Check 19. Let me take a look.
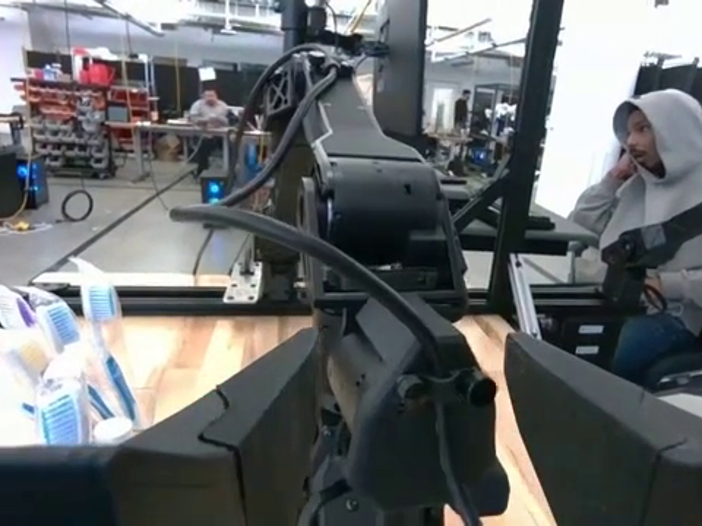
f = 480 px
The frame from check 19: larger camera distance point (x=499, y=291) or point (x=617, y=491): Point (x=499, y=291)
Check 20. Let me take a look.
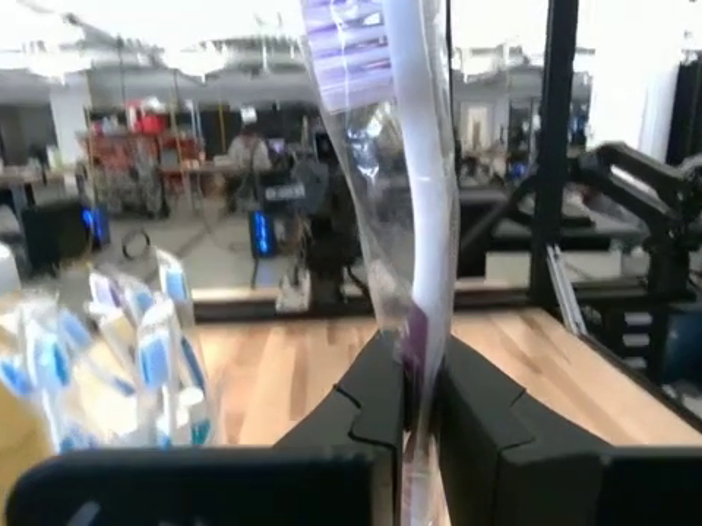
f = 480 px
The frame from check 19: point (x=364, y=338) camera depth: 21.3 cm
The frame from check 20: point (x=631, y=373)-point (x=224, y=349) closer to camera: Point (x=631, y=373)
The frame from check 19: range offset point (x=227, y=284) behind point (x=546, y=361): 72.0 cm
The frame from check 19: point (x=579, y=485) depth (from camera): 7.4 cm
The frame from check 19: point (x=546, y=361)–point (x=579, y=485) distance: 2.1 cm
